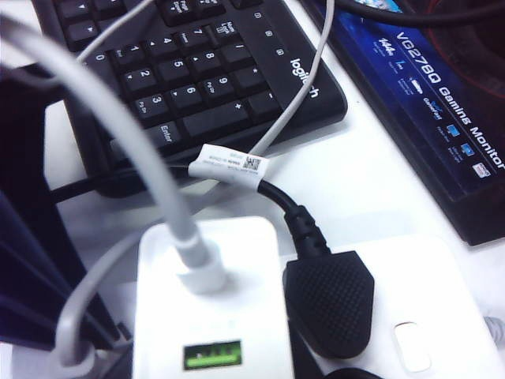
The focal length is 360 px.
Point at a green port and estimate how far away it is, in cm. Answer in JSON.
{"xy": [218, 354], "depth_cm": 8.0}
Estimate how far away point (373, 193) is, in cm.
20.4
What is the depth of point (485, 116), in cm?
22.6
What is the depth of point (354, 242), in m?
0.191
